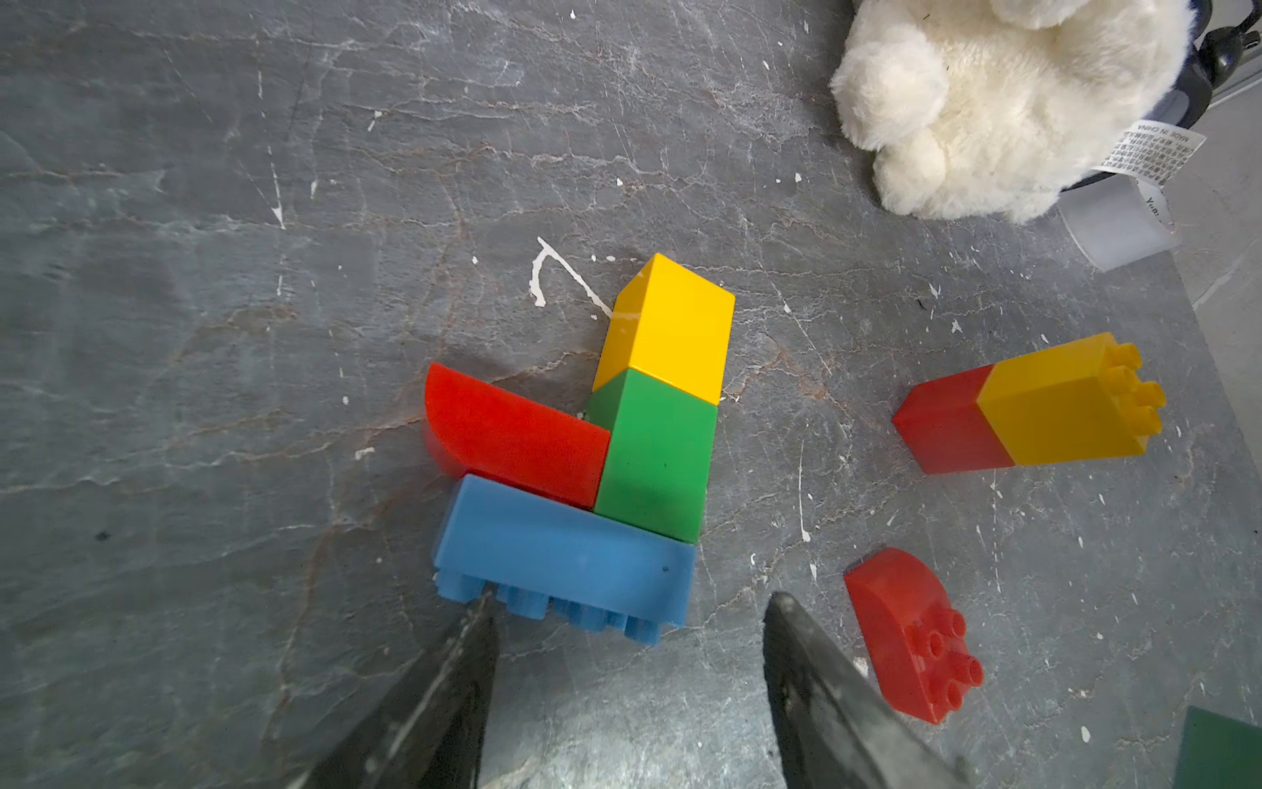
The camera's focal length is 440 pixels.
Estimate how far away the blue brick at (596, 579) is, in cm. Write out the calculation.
Physical size ≈ 6.4 cm
Opposite edges: (442, 531), (686, 608)
Size in the image = √((686 − 442)² + (608 − 531)²) = 256 px
Distance = focal length × physical size ÷ size in the image = 440 × 6.4 ÷ 256 = 11.0 cm
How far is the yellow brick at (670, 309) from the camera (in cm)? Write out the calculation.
Physical size ≈ 3.7 cm
Opposite edges: (658, 379), (678, 264)
Size in the image = √((678 − 658)² + (379 − 264)²) = 117 px
Distance = focal length × physical size ÷ size in the image = 440 × 3.7 ÷ 117 = 13.9 cm
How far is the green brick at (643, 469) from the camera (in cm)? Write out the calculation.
Physical size ≈ 3.8 cm
Opposite edges: (636, 525), (656, 380)
Size in the image = √((656 − 636)² + (525 − 380)²) = 146 px
Distance = focal length × physical size ÷ size in the image = 440 × 3.8 ÷ 146 = 11.5 cm
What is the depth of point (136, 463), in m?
0.10
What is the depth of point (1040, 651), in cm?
22.2
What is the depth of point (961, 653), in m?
0.17
